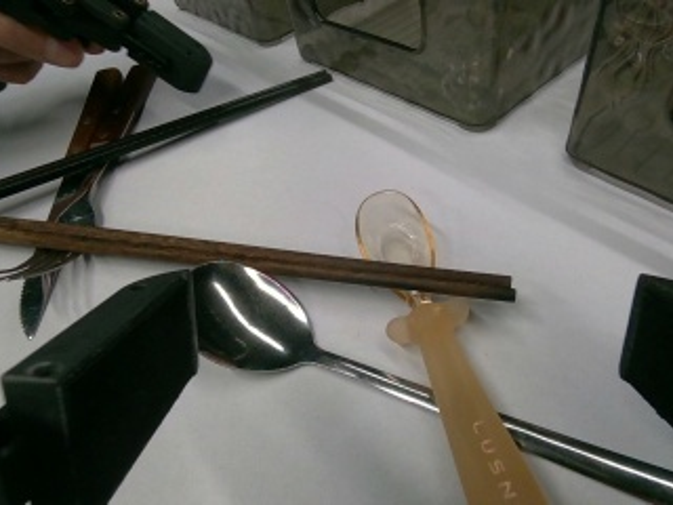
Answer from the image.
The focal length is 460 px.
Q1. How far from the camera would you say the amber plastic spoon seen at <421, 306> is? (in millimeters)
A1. 146 mm

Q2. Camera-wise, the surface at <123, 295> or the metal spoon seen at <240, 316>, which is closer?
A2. The surface at <123, 295>

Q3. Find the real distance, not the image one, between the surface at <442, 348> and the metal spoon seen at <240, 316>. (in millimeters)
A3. 67 mm

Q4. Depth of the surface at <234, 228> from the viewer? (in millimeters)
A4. 204 mm

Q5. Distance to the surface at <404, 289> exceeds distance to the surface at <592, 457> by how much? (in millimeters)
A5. 38 mm

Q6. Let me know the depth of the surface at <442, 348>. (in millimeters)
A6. 135 mm

